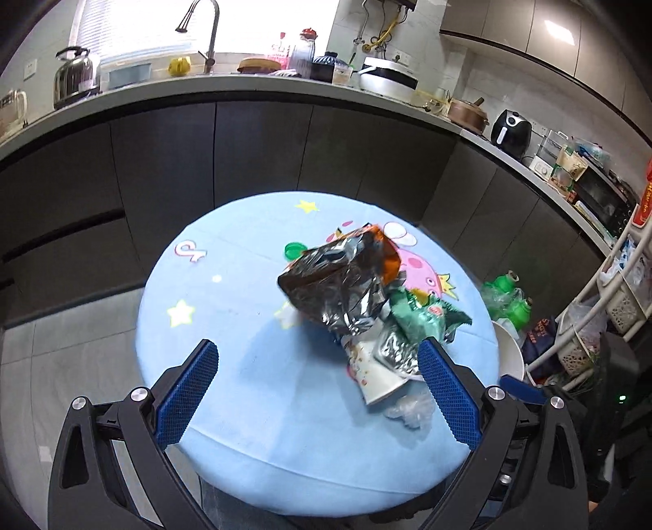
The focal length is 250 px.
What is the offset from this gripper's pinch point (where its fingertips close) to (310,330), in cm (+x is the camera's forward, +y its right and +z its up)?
(17.0, -1.1, -3.4)

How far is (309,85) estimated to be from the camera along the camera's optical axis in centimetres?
67.1

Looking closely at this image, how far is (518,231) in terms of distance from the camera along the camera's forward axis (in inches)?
41.73

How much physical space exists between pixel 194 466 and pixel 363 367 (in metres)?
0.201

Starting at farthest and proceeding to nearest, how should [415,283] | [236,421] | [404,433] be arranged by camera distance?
[415,283] → [404,433] → [236,421]

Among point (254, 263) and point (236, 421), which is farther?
point (254, 263)

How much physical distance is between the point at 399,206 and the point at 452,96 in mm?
1187

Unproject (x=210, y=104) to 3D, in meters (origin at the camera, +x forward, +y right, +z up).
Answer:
(0.573, -0.329, 0.507)

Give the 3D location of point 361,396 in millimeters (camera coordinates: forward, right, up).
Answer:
(250, 46, -134)

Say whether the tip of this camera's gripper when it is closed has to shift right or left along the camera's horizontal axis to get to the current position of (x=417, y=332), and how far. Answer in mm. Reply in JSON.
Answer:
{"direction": "right", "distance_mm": 93}

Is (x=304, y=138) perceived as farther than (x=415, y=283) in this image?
Yes

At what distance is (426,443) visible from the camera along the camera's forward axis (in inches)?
8.47

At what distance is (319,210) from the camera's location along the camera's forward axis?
49.4 centimetres

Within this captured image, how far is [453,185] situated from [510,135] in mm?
552

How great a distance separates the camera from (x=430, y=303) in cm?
24.5

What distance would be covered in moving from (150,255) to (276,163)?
1.990 ft

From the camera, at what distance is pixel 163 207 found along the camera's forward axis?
72.5 cm

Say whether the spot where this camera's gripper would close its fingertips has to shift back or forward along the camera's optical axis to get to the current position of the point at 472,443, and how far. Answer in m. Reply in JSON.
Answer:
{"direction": "back", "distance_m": 0.075}

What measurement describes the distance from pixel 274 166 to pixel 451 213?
1.181 m

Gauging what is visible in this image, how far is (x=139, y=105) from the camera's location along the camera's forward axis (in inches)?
17.55

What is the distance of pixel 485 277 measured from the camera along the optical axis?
4.333ft

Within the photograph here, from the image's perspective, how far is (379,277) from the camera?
0.211 meters

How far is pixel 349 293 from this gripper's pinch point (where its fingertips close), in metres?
0.087

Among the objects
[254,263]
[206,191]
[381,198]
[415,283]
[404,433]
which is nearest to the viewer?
[404,433]

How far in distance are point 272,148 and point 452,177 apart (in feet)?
3.847

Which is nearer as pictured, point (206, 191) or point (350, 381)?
point (350, 381)

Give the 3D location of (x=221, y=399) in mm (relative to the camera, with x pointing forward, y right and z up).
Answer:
(215, -99, -126)
